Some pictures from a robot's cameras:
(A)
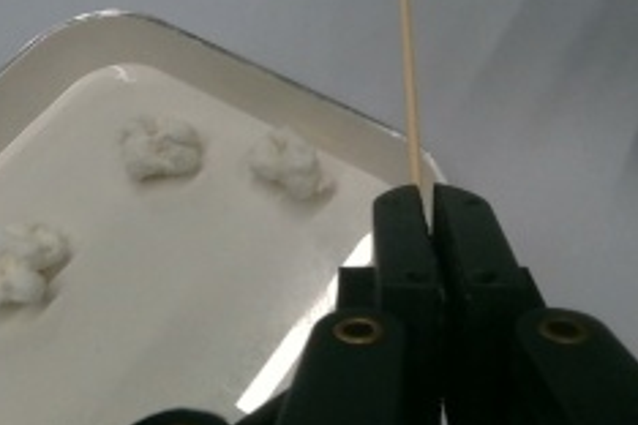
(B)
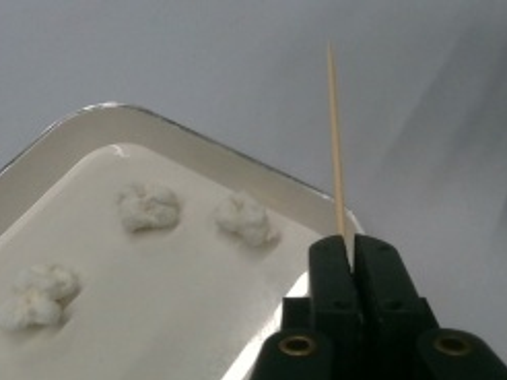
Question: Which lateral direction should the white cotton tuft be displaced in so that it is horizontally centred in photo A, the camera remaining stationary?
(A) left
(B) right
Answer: (B)

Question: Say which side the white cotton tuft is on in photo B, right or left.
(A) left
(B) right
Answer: (A)

